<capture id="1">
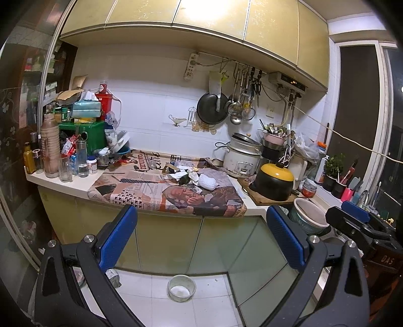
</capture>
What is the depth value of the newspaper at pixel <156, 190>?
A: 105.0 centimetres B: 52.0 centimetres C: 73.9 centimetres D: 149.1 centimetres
C
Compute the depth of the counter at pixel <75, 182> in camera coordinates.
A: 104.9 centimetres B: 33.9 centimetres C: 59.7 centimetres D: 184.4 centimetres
C
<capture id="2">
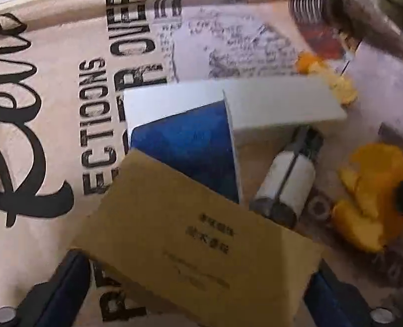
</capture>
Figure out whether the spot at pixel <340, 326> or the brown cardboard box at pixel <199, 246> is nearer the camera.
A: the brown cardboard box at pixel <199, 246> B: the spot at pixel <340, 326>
B
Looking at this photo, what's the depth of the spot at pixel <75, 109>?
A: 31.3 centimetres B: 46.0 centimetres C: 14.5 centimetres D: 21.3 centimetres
D
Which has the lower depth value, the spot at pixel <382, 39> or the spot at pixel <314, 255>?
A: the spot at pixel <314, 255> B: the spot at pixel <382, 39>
A
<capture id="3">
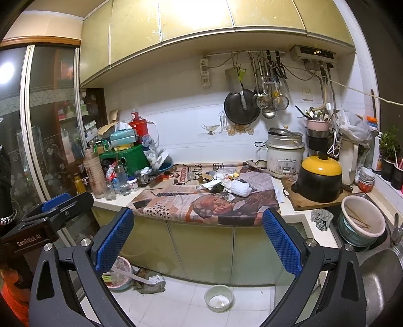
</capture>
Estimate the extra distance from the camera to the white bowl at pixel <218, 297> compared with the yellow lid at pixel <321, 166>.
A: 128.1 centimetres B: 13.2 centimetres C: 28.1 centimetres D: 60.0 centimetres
C
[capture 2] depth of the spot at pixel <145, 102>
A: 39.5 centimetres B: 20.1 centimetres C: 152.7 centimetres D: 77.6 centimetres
B
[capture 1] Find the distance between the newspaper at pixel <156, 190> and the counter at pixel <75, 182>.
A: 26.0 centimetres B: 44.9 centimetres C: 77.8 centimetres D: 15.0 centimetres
B
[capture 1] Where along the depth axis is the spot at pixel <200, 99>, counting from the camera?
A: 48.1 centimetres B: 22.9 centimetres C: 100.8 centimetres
C
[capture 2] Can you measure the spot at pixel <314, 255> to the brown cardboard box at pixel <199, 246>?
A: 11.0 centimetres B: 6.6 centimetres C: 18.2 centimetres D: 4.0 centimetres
D
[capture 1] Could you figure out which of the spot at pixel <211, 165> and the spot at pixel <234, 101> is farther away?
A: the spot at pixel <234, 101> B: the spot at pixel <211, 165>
B
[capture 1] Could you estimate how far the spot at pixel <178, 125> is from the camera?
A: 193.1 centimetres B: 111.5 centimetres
B
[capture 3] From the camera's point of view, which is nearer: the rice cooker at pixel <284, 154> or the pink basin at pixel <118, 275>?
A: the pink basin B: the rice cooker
B
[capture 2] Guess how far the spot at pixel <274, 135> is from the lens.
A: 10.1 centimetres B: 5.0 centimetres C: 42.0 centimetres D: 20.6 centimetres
D
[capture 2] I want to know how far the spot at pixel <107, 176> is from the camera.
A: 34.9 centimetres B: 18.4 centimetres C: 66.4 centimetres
B
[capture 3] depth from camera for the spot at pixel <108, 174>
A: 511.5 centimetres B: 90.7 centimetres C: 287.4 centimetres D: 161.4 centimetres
B
